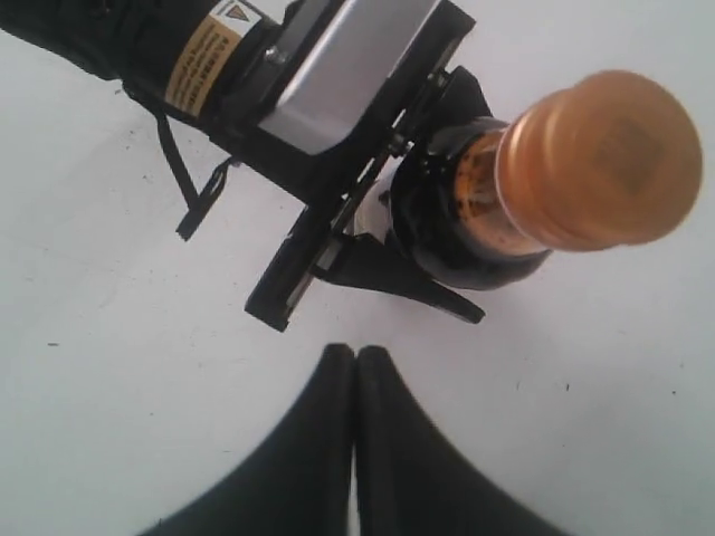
**Question:** What distance separates the spot at (86, 312) from the camera? Use a full sentence.
**Answer:** The image puts the spot at (86, 312) at a depth of 330 millimetres.

**Question:** What distance separates the spot at (435, 332) from the camera? Use a full sentence.
**Answer:** The image puts the spot at (435, 332) at a depth of 355 millimetres.

**Question:** What distance separates the spot at (604, 321) from the camera? Use a full sentence.
**Answer:** The image puts the spot at (604, 321) at a depth of 371 millimetres.

**Question:** What distance separates the spot at (625, 189) from the camera? Use a full sentence.
**Answer:** The image puts the spot at (625, 189) at a depth of 123 millimetres.

**Question:** What distance separates the spot at (416, 487) from the camera? Use a full sentence.
**Answer:** The image puts the spot at (416, 487) at a depth of 69 millimetres.

**Question:** What distance separates the spot at (32, 281) from the camera? Use a full sentence.
**Answer:** The image puts the spot at (32, 281) at a depth of 327 millimetres.

**Question:** distance from camera to the spot at (594, 511)? Use a full sentence.
**Answer:** The image puts the spot at (594, 511) at a depth of 361 millimetres.

